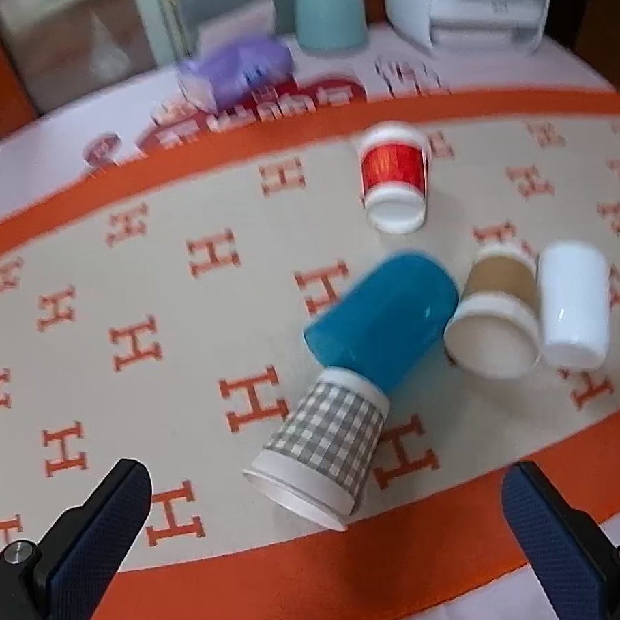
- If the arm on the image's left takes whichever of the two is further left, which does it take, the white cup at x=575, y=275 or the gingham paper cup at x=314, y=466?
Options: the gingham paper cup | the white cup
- the gingham paper cup
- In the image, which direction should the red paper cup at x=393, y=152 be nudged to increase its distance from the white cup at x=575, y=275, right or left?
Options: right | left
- left
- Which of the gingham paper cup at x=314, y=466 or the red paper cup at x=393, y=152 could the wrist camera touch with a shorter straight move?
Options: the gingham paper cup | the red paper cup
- the gingham paper cup
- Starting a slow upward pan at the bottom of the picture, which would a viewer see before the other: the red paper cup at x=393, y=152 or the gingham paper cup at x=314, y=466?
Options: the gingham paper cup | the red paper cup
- the gingham paper cup
